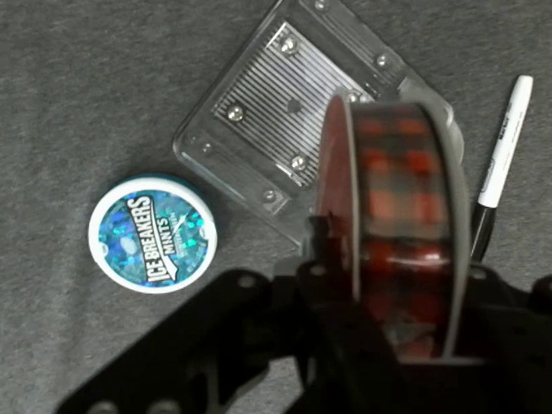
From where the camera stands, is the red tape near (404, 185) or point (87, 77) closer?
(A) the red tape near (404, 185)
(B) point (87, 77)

A

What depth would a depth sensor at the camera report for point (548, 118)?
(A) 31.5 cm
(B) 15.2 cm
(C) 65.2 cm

A

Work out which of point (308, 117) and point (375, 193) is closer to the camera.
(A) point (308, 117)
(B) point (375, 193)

B

